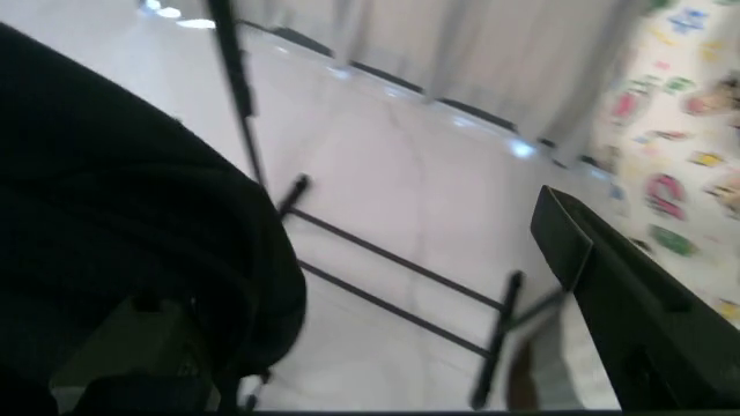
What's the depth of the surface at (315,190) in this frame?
1.26 m
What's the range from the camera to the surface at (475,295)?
1.11 m
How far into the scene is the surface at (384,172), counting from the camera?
1.32 m
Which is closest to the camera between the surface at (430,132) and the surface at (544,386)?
the surface at (544,386)
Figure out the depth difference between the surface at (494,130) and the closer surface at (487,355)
0.47 m
